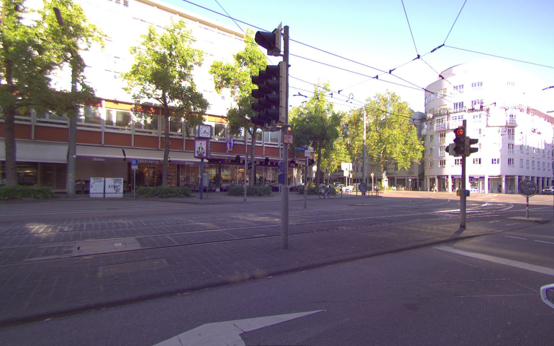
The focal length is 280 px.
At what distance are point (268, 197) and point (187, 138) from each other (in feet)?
37.1

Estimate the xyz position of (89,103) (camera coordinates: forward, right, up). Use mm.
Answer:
(23838, -15930, 5736)

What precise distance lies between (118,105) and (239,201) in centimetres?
1517

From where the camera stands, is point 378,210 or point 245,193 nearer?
point 378,210

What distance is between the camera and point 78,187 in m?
23.8

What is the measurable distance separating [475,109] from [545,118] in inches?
985

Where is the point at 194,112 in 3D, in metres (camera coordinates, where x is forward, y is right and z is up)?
(23.51, -7.02, 5.01)

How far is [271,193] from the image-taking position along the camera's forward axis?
1051 inches

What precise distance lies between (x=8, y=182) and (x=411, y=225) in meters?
23.0

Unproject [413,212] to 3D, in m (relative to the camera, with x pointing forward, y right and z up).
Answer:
(12.29, 5.81, -1.56)

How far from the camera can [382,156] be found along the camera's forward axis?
215ft

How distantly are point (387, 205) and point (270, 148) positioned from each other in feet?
64.9

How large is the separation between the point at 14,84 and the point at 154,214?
15715 mm

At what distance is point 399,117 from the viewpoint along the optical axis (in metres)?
61.8

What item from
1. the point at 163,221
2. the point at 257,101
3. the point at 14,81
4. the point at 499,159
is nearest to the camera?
the point at 257,101

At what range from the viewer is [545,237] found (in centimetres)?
757

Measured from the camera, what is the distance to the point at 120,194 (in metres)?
21.2

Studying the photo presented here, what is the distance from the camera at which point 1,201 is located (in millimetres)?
15494

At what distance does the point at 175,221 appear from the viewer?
846 cm

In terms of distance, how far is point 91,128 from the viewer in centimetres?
2369

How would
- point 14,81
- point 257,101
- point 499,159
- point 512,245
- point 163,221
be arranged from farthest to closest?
point 499,159 > point 14,81 > point 163,221 > point 512,245 > point 257,101

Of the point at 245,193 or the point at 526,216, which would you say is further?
the point at 245,193

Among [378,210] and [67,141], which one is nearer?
[378,210]
